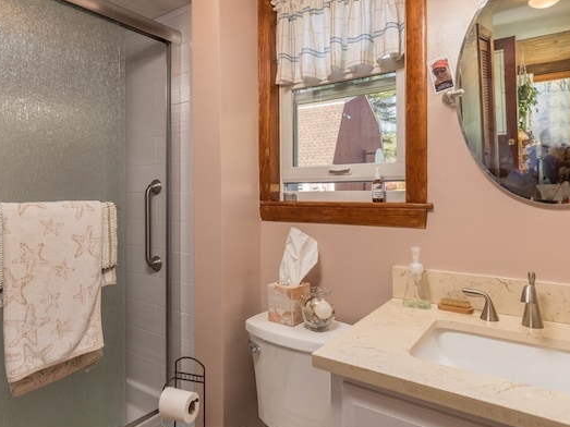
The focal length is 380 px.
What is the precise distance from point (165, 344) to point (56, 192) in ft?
2.92

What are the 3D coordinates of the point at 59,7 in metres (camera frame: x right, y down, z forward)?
(-0.88, -0.80, 1.47)

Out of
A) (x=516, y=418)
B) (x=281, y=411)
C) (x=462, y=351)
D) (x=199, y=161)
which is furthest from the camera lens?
(x=199, y=161)

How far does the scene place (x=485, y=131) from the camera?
3.77ft

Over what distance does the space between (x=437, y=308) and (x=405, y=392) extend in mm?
502

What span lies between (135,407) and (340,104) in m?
1.71

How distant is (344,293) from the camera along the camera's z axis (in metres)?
1.42

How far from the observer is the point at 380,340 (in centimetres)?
91

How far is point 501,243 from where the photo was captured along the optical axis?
1128 millimetres

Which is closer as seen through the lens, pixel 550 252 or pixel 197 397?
pixel 550 252

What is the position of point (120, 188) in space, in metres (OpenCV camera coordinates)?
(-0.76, -0.11, 1.75)

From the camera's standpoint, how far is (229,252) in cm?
146

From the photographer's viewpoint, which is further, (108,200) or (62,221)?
(108,200)

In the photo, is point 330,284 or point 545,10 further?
point 330,284

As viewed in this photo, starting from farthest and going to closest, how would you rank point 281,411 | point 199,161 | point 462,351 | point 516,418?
1. point 199,161
2. point 281,411
3. point 462,351
4. point 516,418

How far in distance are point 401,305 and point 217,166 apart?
32.2 inches

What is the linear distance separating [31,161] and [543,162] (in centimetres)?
172

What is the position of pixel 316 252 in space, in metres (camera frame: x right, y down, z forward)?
(0.12, 0.14, 1.41)

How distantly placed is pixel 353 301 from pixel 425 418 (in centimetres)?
68

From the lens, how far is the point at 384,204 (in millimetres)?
1314

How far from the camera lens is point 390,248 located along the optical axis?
1315mm

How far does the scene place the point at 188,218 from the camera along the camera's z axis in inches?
74.2

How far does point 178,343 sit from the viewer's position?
1.90m
